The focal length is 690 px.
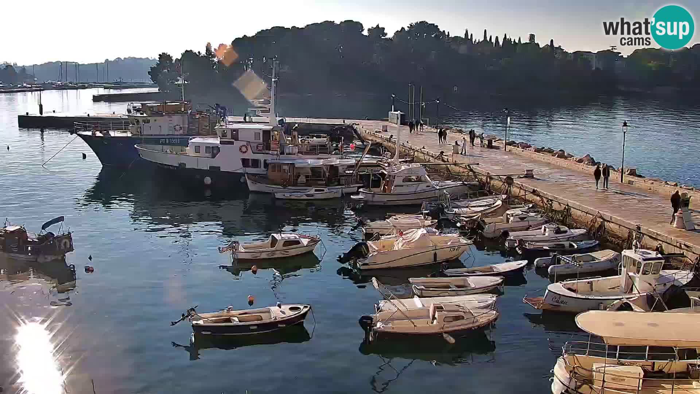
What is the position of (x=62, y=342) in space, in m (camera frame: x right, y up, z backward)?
(-9.58, -4.82, -22.84)

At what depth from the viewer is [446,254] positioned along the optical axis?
30.7 meters

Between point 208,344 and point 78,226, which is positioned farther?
point 78,226

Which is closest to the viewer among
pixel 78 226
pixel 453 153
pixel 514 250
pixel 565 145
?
pixel 514 250

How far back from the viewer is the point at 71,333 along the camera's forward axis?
928 inches

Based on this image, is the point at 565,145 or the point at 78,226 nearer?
the point at 78,226

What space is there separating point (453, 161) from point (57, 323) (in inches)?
1272

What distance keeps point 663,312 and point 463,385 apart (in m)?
5.77

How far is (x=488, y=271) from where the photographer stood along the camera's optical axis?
1128 inches

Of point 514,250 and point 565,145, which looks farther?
point 565,145

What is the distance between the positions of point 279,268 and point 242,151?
19.7m

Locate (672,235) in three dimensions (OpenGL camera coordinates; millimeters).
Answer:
(13717, -1636, -29203)

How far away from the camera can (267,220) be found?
135ft

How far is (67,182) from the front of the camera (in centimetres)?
5381

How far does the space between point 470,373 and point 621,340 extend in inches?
207

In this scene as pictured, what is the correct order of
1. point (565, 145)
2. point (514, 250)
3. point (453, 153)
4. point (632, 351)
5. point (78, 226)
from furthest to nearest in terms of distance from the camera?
1. point (565, 145)
2. point (453, 153)
3. point (78, 226)
4. point (514, 250)
5. point (632, 351)

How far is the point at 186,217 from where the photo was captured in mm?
41812

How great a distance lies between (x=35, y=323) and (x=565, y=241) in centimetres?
2273

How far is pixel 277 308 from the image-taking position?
23922mm

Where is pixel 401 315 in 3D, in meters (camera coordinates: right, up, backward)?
(1.71, -3.96, -22.95)

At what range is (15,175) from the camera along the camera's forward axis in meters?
56.3

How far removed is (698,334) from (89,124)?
59.0m

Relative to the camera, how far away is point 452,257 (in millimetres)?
30969
